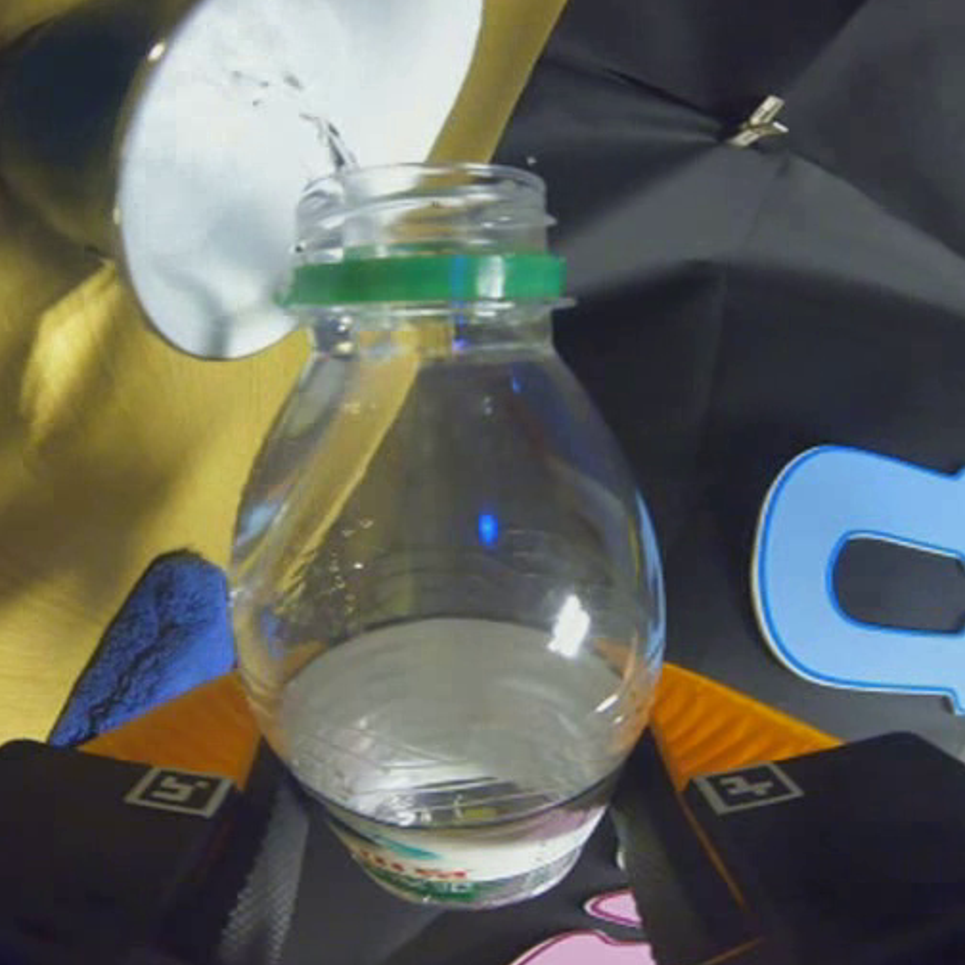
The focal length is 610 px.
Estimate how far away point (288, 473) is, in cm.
7.9
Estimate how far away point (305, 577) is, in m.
0.076
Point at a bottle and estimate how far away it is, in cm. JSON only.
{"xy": [447, 586], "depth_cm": 7.3}
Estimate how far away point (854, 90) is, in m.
0.422
